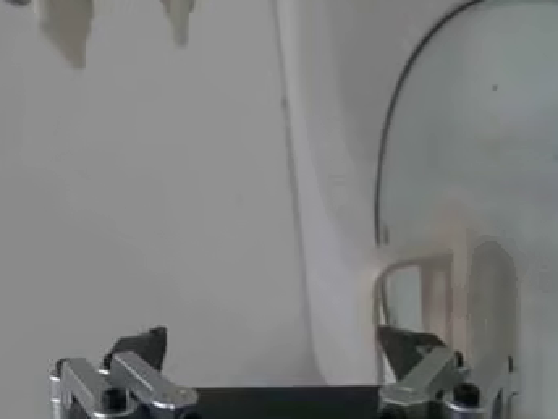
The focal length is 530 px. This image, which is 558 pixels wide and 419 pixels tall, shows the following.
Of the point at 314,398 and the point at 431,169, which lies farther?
the point at 431,169

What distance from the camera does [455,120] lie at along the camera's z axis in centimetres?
27.2

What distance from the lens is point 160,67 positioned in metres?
0.593

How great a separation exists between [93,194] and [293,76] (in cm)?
26.2

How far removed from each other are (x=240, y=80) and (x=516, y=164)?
0.430 metres

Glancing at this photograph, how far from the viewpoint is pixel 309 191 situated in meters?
0.578

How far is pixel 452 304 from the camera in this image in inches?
12.00

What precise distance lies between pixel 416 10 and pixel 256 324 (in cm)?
45.9

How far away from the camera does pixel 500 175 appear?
24.3 cm

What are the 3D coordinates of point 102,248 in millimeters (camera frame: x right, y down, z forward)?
(-206, 45, 609)

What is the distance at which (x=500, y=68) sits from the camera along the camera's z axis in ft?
0.756

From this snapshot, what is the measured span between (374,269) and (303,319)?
27.7cm

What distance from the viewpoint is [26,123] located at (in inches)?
22.49

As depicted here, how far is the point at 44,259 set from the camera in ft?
1.957

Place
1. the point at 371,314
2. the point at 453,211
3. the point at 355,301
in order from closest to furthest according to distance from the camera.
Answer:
the point at 453,211 < the point at 371,314 < the point at 355,301

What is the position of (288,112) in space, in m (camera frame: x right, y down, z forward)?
(0.010, -0.112, 0.619)

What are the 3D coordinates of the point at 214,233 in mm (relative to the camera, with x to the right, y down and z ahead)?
(-78, 29, 634)

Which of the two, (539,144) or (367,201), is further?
(367,201)

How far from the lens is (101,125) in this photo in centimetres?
58.8

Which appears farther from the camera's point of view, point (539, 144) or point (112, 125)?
point (112, 125)

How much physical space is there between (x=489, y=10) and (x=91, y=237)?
497mm

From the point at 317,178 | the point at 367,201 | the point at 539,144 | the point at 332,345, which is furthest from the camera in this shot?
the point at 332,345

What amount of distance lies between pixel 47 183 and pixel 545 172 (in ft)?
1.712
